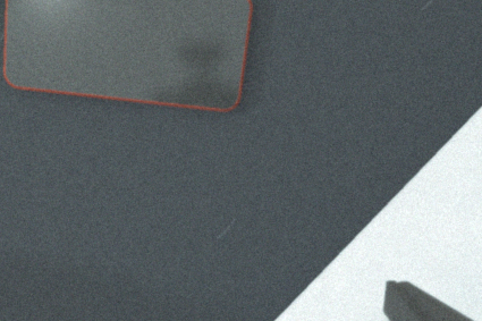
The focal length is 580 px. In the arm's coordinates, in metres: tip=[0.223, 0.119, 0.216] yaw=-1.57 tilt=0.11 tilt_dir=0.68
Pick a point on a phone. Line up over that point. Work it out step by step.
Phone: at (126, 39)
Spot straight below the gripper: (191, 128)
Gap right in the image ~ -0.042 m
Gap up in the image ~ 0.061 m
Image right, in the arm's axes = (cos(yaw), sin(yaw)) = (cos(-1.57), sin(-1.57)) = (0.001, -1.000)
Image up, in the arm's axes = (-sin(yaw), cos(yaw)) = (1.000, 0.001)
Move = gap right * image right + gap up * image up = -0.042 * (0.001, -1.000) + 0.061 * (1.000, 0.001) = (0.061, 0.042) m
Goal = tip + move = (0.223, 0.119) + (0.061, 0.042) = (0.284, 0.161) m
Distance to move = sqrt(0.061**2 + 0.042**2) = 0.074 m
Lined up before the move (within 0.02 m)? 0.074 >= 0.02, so no
